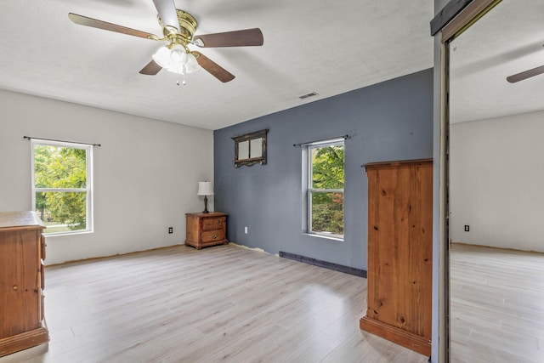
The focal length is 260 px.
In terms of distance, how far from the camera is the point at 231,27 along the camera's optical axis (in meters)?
2.14

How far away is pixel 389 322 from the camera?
6.65 ft

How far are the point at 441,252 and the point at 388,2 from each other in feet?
5.60

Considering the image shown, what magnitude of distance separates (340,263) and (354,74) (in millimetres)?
2420

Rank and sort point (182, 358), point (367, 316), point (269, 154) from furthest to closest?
point (269, 154), point (367, 316), point (182, 358)

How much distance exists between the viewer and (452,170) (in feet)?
4.96

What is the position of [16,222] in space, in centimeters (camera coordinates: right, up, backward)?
(-200, -32, -207)

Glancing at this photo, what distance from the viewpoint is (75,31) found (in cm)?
216

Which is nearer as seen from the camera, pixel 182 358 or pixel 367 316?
pixel 182 358

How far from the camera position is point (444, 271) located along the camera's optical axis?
1.53 m

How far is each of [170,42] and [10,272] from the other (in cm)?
207

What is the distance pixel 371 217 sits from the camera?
7.03ft

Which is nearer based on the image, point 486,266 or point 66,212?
point 486,266

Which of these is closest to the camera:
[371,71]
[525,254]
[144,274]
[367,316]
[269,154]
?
[525,254]

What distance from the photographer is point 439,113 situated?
60.3 inches

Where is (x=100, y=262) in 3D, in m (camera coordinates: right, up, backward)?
(-2.61, -1.23, -4.02)

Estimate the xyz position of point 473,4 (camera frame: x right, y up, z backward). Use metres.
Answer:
(0.97, 0.85, -1.27)

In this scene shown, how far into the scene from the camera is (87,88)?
3.42 m

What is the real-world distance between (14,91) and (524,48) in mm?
5193

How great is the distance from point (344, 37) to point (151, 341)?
2.90 meters

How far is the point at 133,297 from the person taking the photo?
2.79m

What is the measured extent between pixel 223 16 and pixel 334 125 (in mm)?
2167
